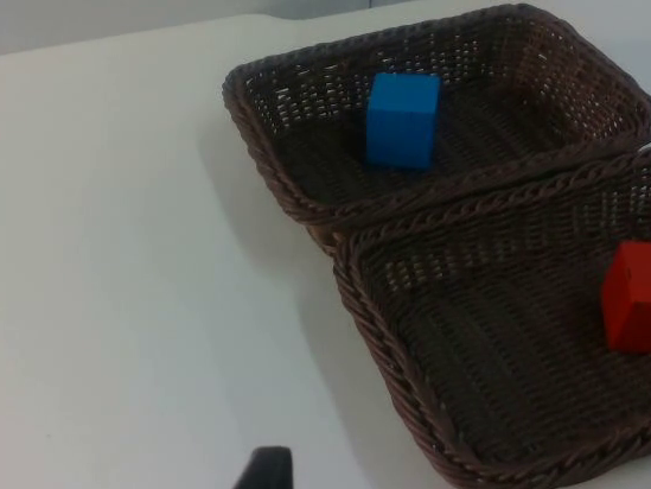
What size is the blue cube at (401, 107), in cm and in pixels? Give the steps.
True size: about 6.8 cm
Edge pixels: (396, 167), (405, 75)
Apparent size = sqrt((405 - 396)^2 + (167 - 75)^2) = 92 px
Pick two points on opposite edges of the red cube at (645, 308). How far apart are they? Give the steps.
True size: about 6.7 cm
Edge pixels: (645, 243), (645, 351)
Apparent size = 351 - 243 = 108 px
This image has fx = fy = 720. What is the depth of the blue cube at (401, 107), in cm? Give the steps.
Depth = focal length * true size / apparent size = 720 * 6.8 / 92 = 53.2 cm
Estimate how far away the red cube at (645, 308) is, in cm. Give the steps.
Depth = focal length * true size / apparent size = 720 * 6.7 / 108 = 44.7 cm
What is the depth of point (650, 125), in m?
0.519
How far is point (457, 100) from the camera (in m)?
0.625
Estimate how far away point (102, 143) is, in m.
0.618
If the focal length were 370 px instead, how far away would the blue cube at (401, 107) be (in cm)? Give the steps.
Depth = focal length * true size / apparent size = 370 * 6.8 / 92 = 27.3 cm
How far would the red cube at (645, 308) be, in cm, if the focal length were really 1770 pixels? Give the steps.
Depth = focal length * true size / apparent size = 1770 * 6.7 / 108 = 109.8 cm
